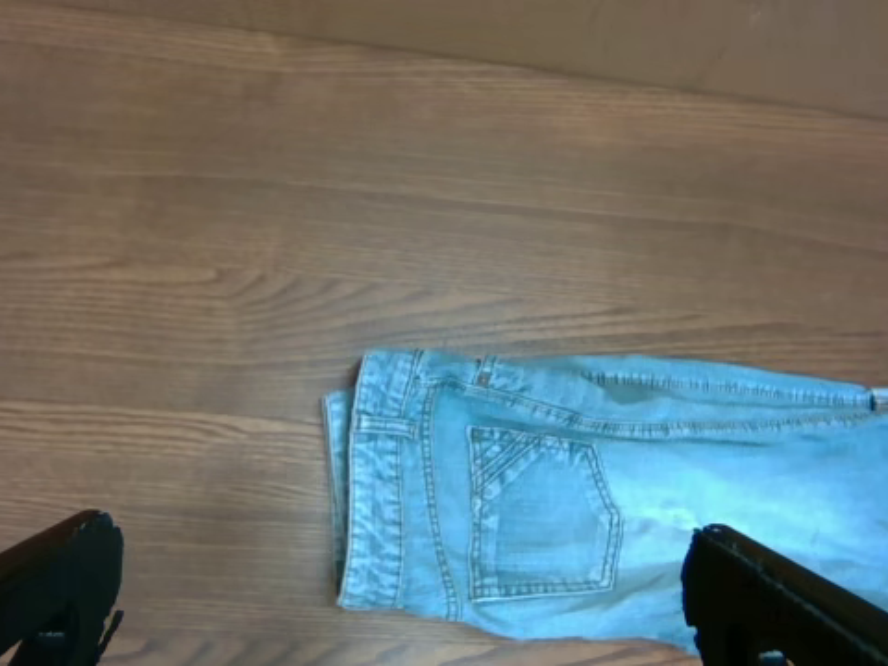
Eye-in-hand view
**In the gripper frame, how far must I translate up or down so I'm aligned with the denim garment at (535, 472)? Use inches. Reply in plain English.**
The gripper's vertical error to the denim garment at (535, 472), expressed in its own frame, is 9.4 inches down.

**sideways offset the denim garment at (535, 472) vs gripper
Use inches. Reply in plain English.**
The left-right offset of the denim garment at (535, 472) with respect to the end effector is 4.0 inches to the right.

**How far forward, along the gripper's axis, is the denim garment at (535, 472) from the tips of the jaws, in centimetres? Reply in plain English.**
To be level with the denim garment at (535, 472), the gripper must still advance 31.2 centimetres.

